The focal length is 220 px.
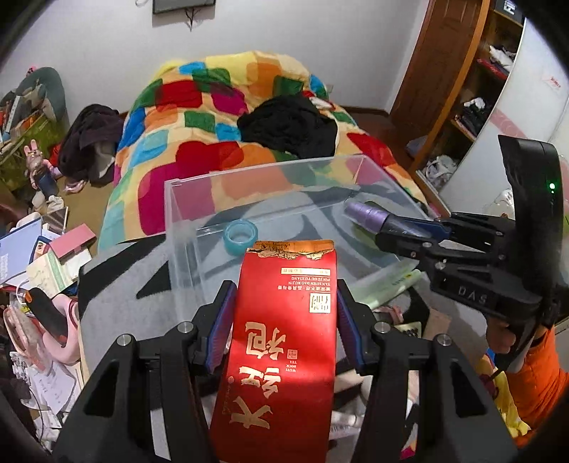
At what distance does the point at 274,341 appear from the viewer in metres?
0.09

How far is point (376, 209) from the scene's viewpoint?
182mm

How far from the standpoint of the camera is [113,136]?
1.798ft

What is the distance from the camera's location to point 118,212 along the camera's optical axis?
34.8 cm

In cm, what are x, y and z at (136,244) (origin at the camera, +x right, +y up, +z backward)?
(-18.9, -1.9, -23.1)

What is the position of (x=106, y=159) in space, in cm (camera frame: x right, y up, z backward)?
(-66.3, 26.0, -57.9)

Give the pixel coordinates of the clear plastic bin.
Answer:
(185, 228)

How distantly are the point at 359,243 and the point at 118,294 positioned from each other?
0.970ft

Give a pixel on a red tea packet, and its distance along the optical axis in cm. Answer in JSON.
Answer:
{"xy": [284, 342], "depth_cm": 9.2}

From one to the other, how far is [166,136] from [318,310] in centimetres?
58.1

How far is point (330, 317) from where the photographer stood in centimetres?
9.8

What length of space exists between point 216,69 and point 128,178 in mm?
516

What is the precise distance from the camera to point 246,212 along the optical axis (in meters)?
0.27

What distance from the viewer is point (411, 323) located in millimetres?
178

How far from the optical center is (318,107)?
72.5cm

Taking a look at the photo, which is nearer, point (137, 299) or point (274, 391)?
point (274, 391)

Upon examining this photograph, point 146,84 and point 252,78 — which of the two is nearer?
point 252,78

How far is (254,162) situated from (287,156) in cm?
11.7

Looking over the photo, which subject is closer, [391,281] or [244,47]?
[391,281]
